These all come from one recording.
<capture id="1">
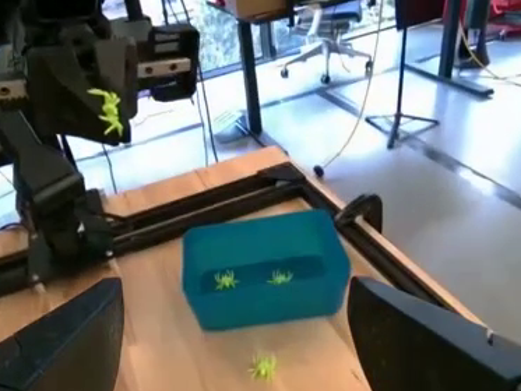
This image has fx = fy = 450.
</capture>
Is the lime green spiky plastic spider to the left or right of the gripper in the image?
left
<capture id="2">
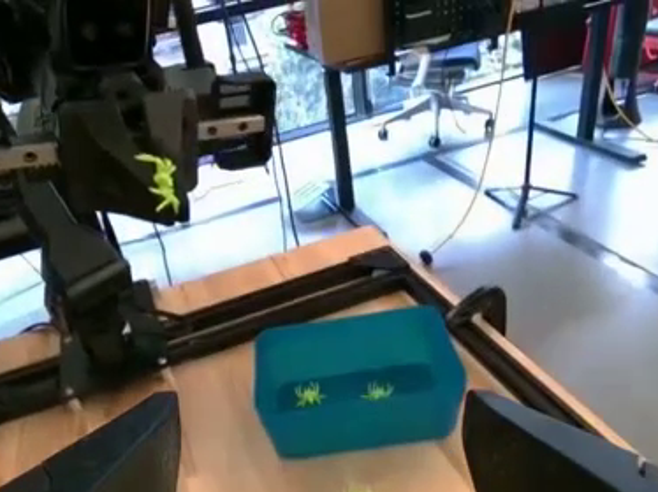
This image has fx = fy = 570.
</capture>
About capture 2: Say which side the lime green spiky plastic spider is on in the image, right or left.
left
